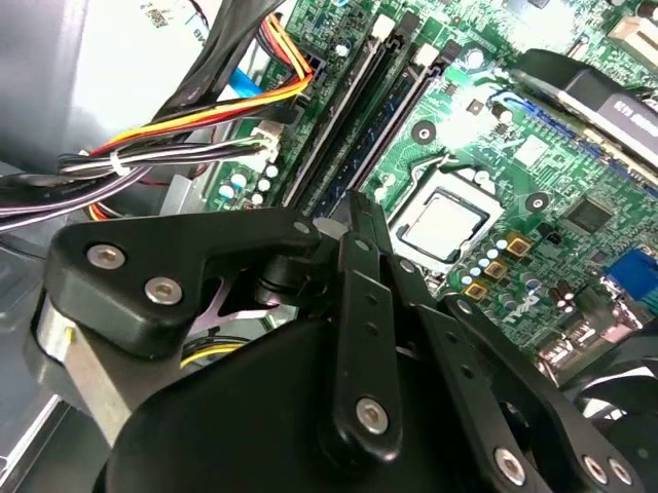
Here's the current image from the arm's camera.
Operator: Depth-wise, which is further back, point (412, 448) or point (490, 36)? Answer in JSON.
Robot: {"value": "point (490, 36)"}
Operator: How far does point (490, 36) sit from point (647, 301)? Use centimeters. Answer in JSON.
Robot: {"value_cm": 16.2}
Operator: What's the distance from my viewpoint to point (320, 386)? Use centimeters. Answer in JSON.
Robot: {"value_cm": 7.1}
